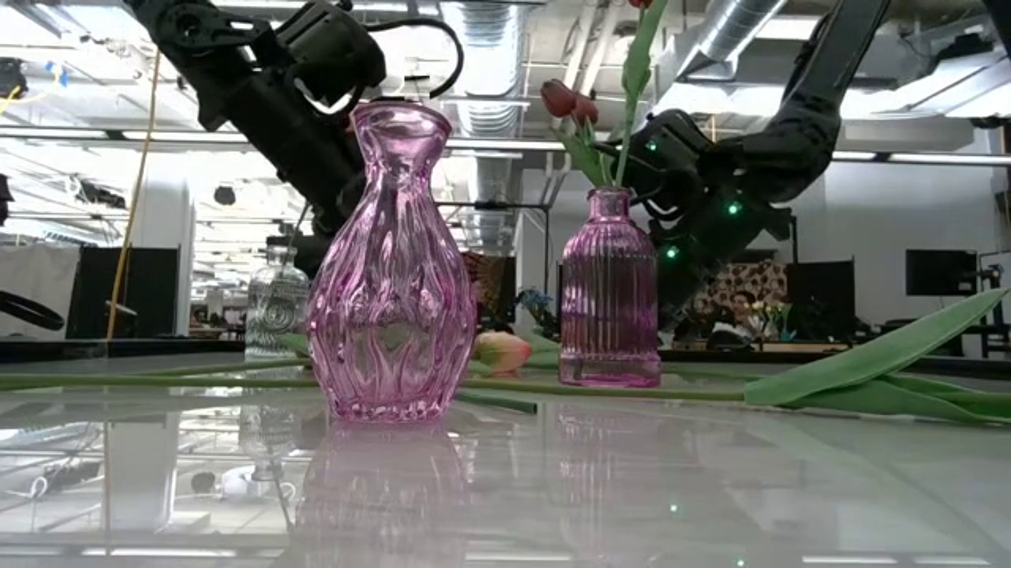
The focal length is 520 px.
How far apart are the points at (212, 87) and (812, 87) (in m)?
0.495
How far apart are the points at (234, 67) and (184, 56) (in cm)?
3.7
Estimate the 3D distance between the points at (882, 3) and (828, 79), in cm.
7.2
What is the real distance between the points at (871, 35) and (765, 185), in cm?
14.2
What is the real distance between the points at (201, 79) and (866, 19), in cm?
53.8
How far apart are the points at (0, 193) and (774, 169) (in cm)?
61.3
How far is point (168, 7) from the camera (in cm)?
39.5
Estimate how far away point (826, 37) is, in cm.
42.0
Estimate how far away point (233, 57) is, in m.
0.412
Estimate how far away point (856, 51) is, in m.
0.413
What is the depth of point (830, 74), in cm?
41.7
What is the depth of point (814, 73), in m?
0.420
